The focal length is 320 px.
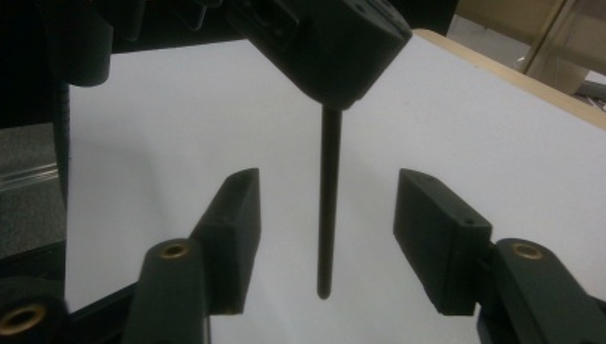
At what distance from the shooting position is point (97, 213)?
0.742 ft

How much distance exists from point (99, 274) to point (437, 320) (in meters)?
0.20

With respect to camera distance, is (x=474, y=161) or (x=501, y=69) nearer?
(x=474, y=161)

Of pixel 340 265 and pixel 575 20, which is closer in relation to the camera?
pixel 340 265

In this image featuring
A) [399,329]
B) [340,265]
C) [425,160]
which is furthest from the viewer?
[425,160]

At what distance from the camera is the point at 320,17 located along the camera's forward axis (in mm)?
74

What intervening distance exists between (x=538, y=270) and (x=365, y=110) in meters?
0.30

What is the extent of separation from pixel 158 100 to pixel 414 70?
31.5 centimetres

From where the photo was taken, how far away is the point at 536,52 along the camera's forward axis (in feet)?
4.40

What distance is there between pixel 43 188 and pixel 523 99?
1443 millimetres

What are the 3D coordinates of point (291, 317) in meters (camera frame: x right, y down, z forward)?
(-0.007, 0.082, 0.182)

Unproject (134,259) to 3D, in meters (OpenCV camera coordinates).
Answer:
(-0.106, 0.055, 0.202)

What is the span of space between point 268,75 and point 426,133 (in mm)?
194

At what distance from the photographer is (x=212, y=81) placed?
372mm

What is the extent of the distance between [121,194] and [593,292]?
32.5cm

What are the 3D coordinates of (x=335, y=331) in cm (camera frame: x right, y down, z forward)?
(1.8, 8.8, 17.8)

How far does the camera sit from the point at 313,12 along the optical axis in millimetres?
74

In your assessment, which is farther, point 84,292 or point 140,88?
point 140,88

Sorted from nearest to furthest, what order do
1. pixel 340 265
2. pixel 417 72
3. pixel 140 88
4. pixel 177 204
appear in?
pixel 340 265 < pixel 177 204 < pixel 140 88 < pixel 417 72

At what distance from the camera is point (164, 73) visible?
0.38 metres

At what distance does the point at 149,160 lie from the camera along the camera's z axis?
0.27 m

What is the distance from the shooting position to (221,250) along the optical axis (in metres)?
0.07

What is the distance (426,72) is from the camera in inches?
16.68
